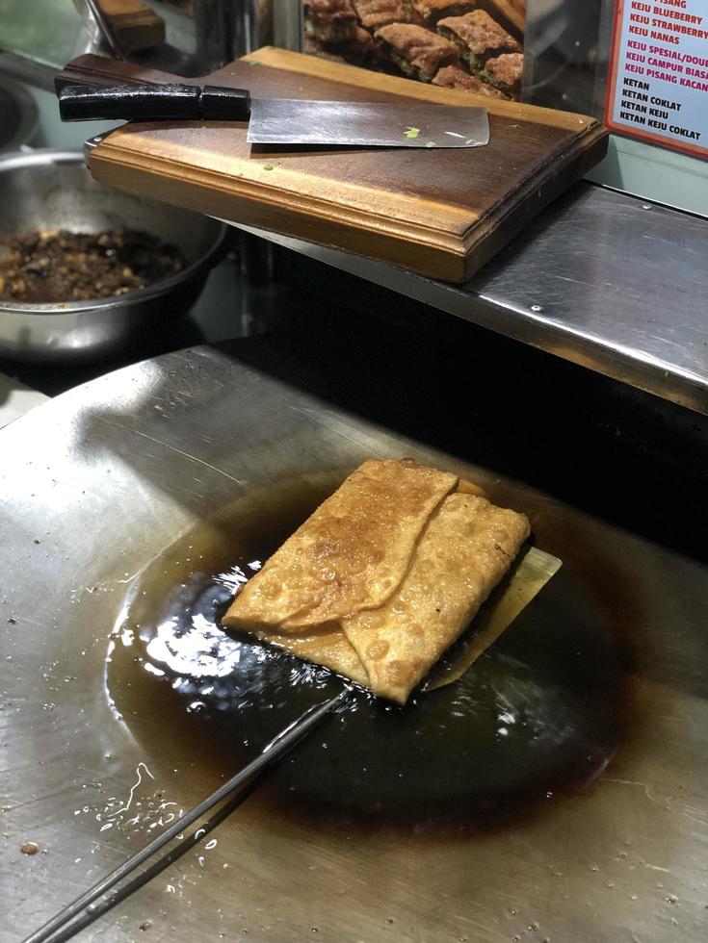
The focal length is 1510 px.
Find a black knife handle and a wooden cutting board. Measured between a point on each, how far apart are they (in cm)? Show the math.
Black knife handle: pixel (153, 102), depth ~ 104.5 cm
Wooden cutting board: pixel (350, 182), depth ~ 97.4 cm
Offset across the image ~ 15.3 cm
Depth offset = 104.5 - 97.4 = 7.1 cm
Total distance = sqrt(offset across the image**2 + depth offset**2) = sqrt(15.3**2 + 7.1**2) = 16.9 cm
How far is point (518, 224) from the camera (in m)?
0.974
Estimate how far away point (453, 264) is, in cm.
93.2
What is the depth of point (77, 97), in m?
1.041
